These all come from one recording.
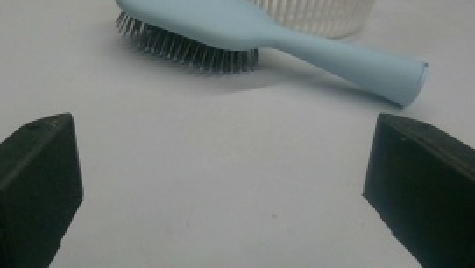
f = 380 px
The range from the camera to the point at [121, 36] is 31.0 cm.
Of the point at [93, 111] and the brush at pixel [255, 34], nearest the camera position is the point at [93, 111].
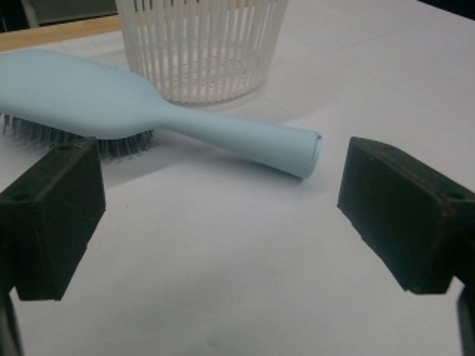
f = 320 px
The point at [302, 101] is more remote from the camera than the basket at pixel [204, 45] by 6.5 cm.
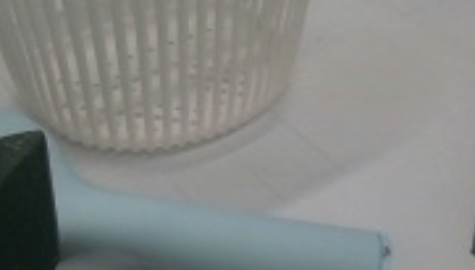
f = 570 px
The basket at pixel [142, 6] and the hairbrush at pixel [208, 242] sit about 7.8 cm from each other.
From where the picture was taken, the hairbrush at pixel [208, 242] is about 17.2 cm away.
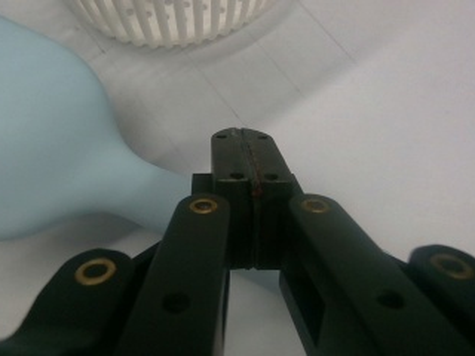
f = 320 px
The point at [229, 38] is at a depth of 15.2 cm.
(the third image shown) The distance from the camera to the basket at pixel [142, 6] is 18.9 cm.
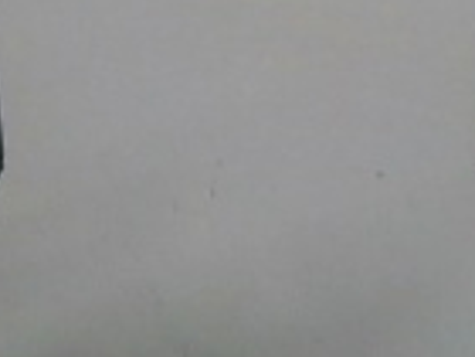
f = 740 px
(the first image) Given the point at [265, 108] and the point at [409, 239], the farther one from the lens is the point at [265, 108].
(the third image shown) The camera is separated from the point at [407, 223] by 21.9 cm.
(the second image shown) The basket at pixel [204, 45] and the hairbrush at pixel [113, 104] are 7.9 cm apart.
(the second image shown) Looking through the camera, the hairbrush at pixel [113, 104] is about 19.2 cm away.
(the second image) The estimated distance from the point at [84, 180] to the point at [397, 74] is 35.4 cm.
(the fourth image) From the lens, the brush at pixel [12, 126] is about 9.7 cm away.
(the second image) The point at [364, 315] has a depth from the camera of 15.9 cm.
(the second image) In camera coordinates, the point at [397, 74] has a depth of 35.2 cm.
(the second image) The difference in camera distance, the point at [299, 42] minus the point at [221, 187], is 18.0 cm.
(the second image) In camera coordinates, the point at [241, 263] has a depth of 16.9 cm.
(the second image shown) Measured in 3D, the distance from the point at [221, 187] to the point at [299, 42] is 25.8 cm.
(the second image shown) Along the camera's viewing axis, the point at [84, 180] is 8.7 cm out.
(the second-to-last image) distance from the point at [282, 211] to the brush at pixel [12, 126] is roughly 8.7 cm
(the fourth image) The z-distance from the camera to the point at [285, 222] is 8.1 cm.
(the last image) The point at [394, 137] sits 19.6 cm from the camera.
